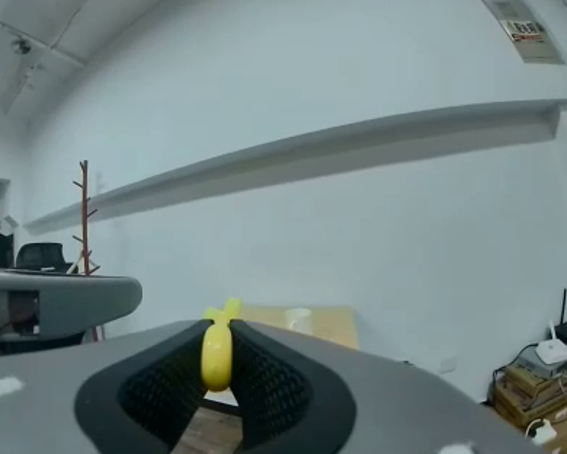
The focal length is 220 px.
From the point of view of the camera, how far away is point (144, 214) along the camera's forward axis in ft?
4.00

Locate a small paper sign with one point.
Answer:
(521, 25)

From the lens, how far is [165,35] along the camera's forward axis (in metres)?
1.07

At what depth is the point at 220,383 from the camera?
0.09m

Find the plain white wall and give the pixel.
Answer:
[367,236]

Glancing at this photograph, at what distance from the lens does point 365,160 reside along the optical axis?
986 millimetres

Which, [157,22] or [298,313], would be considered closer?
[298,313]

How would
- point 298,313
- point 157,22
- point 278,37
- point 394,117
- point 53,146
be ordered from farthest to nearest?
point 53,146, point 157,22, point 278,37, point 394,117, point 298,313

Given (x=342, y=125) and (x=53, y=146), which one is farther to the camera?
(x=53, y=146)

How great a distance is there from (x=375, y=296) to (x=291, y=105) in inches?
35.38

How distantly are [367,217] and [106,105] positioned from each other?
6.215 ft

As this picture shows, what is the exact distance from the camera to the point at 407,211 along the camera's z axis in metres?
0.95

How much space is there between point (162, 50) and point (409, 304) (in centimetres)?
203.3

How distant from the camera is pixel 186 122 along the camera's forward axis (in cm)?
100.2

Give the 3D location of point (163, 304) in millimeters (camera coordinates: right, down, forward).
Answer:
(-710, 495, 1174)

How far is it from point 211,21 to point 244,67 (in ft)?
1.75

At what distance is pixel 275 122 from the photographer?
0.91 meters

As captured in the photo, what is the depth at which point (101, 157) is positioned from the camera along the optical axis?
1147 millimetres

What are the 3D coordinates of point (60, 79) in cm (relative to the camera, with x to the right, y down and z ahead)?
(-242.7, -173.2, 134.3)
